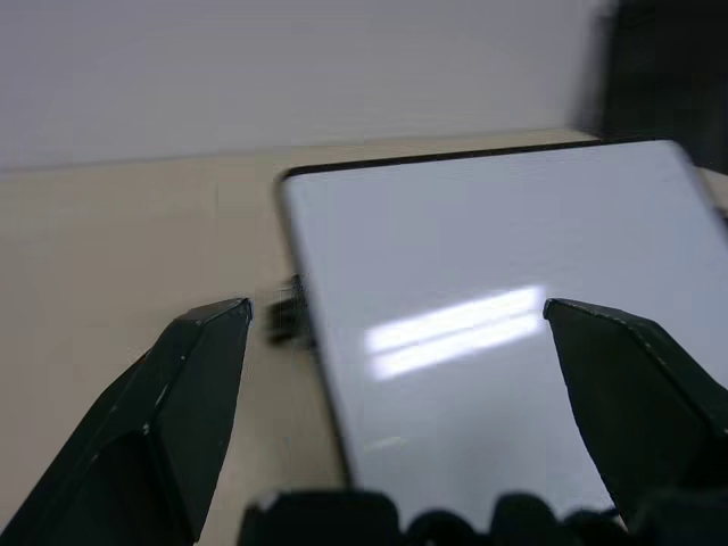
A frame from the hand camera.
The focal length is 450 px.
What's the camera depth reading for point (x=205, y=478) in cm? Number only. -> 7.3
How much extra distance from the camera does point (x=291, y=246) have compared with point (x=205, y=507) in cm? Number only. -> 13.9
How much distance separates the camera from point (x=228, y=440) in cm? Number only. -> 8.6
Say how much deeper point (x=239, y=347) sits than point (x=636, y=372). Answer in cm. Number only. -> 2.3
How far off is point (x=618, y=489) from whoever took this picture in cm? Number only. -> 7.7
